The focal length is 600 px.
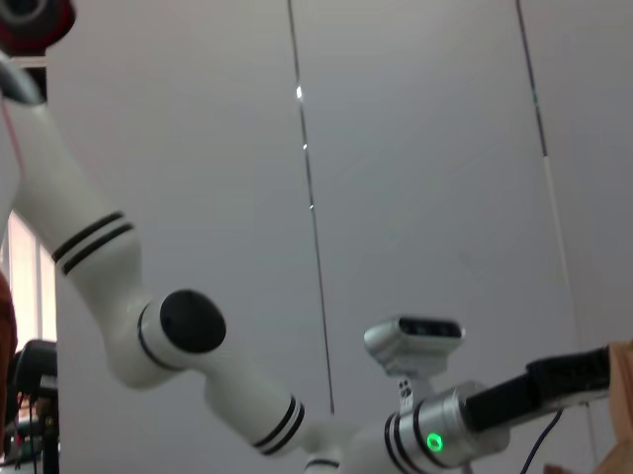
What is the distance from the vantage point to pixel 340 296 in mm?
921

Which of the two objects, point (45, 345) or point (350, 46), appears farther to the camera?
point (45, 345)

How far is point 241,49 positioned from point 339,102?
179mm

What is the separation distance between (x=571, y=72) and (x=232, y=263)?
653mm

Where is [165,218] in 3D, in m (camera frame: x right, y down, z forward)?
(-0.238, -0.030, 0.907)

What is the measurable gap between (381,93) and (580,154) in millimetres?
345

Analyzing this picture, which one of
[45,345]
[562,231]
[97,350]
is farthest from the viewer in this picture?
[45,345]

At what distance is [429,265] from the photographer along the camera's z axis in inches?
37.33

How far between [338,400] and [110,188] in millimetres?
468

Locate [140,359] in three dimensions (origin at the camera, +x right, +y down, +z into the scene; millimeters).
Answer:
(-160, 107, 529)

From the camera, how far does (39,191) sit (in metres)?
0.504

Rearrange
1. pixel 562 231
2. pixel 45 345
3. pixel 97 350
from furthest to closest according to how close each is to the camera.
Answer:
pixel 45 345 > pixel 562 231 > pixel 97 350

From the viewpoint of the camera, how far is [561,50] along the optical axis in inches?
40.63

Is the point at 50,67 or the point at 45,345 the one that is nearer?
the point at 50,67

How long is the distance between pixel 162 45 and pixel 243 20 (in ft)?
0.452

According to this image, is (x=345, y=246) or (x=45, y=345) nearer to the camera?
(x=345, y=246)

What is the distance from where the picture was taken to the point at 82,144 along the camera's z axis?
911mm

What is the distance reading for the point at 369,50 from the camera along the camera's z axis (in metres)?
1.010

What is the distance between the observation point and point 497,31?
104.4 cm

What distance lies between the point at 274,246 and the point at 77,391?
35.0 cm

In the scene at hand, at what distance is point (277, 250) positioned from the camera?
3.021 feet

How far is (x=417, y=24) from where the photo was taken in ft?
3.379

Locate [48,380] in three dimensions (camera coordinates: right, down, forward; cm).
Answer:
(-58.8, 30.6, 129.8)
